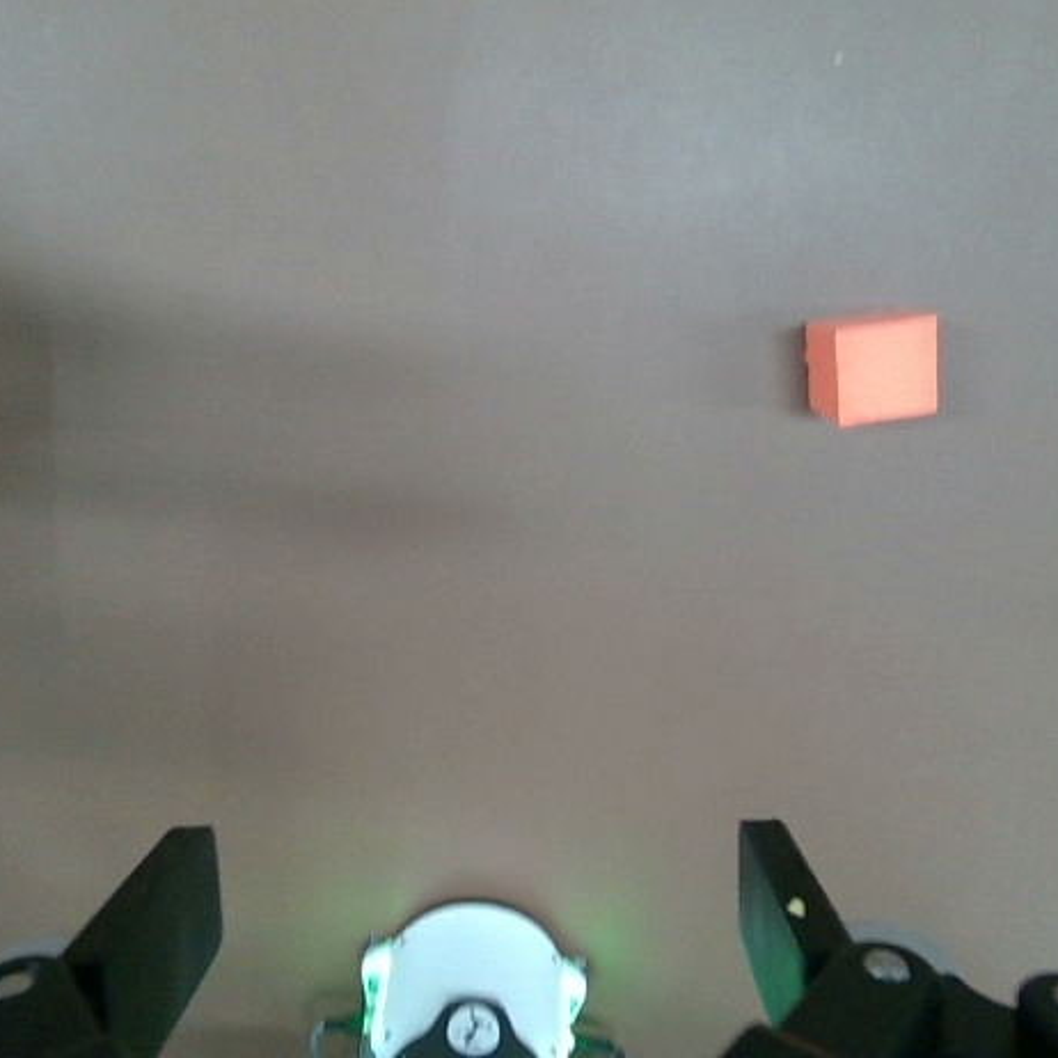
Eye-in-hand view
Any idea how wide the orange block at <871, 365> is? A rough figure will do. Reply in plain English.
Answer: Width-wise, the orange block at <871, 365> comes in at 8 cm.
